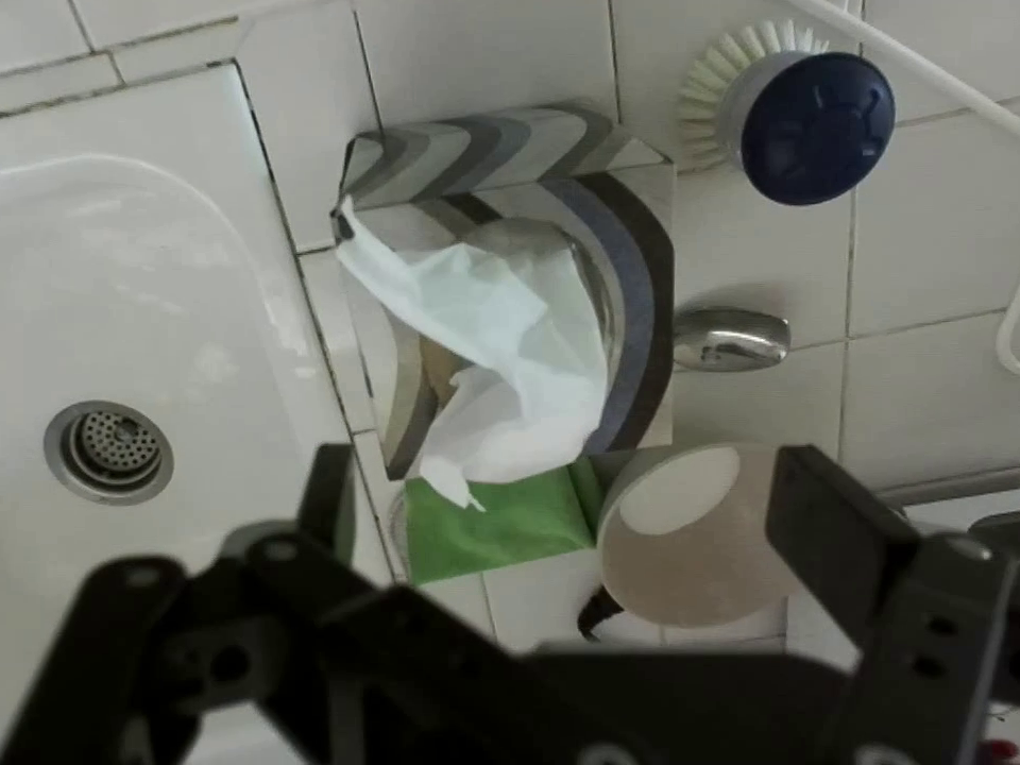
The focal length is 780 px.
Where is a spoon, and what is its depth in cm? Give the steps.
Pixel: (732, 340)
Edge pixels: (732, 307), (732, 372)
Apparent span = 372 − 307 = 65 px
Actual span ≈ 3.4 cm
Depth = focal length × actual span ÷ apparent span = 780 × 3.4 ÷ 65 = 40.8 cm
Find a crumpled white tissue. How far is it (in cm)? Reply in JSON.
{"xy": [521, 340], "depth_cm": 21.1}
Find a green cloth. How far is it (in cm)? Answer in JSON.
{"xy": [494, 526], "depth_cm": 45.7}
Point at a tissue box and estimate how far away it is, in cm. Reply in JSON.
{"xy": [638, 287], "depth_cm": 26.6}
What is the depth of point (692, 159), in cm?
37.6
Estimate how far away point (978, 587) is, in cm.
10.4
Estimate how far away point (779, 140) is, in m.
0.303
